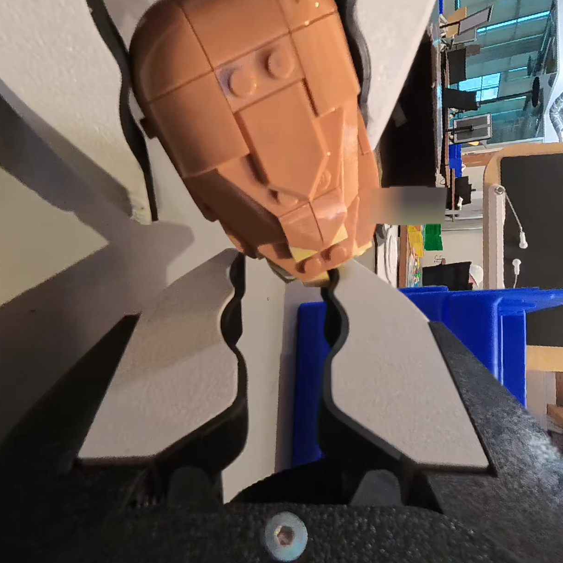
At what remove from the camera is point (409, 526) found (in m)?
0.051

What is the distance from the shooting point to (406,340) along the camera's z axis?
0.088 meters

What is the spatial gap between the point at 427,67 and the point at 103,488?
2.018ft

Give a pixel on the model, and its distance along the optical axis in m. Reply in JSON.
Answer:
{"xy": [255, 103], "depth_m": 0.073}

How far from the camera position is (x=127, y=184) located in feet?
0.290

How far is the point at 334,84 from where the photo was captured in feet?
0.247

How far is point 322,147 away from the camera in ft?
0.260

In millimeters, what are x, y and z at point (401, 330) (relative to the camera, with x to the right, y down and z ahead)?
(30, 12, 91)

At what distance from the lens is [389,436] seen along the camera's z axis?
2.64 inches

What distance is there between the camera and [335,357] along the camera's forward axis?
0.083 meters

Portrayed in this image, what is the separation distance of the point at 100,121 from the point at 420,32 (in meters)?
0.074

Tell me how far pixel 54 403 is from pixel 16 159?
72 mm

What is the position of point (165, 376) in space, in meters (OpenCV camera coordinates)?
(-0.024, 0.020, 0.078)

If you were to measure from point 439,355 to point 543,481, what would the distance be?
0.096ft

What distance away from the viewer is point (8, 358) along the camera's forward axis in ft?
0.336
